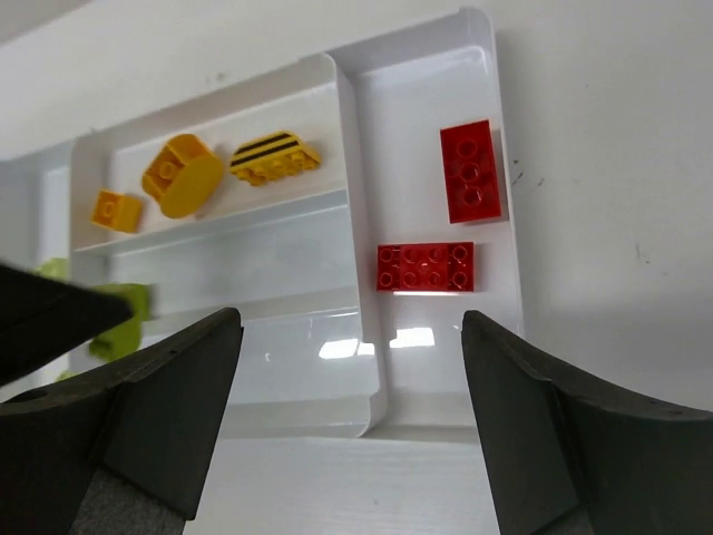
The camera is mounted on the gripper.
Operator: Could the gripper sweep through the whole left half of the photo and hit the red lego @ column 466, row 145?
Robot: no
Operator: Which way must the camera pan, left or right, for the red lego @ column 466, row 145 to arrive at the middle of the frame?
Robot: right
